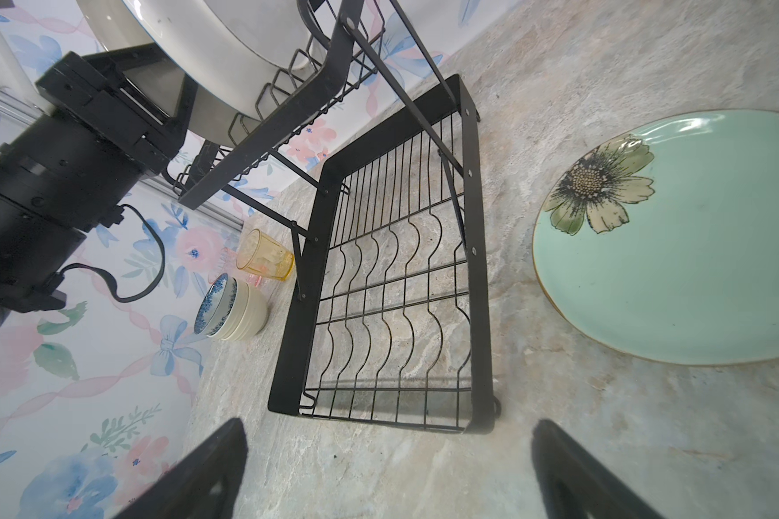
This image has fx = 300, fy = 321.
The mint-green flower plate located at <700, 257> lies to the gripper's right.
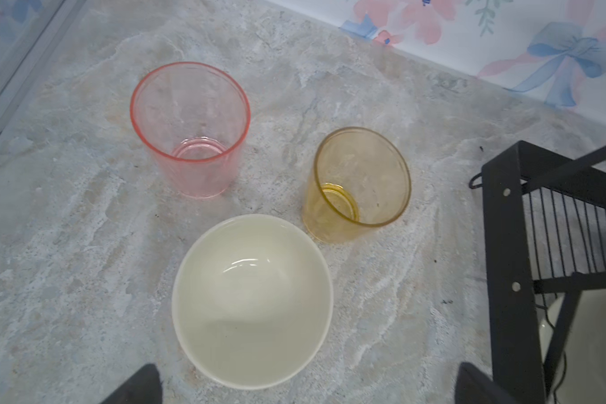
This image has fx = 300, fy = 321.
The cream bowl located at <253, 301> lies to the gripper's left.
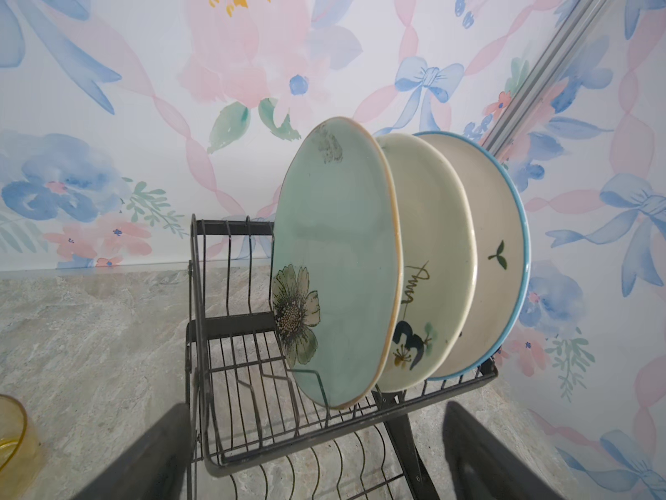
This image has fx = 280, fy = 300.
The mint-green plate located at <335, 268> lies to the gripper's right.
